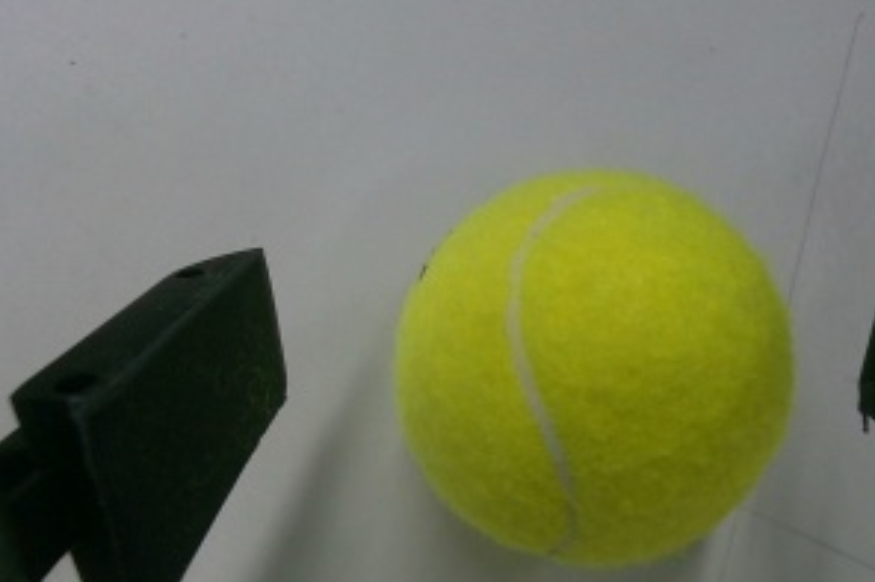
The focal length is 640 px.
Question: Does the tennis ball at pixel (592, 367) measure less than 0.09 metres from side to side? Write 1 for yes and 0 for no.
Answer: 1

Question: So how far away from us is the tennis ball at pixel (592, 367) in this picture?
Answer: 8.2 centimetres

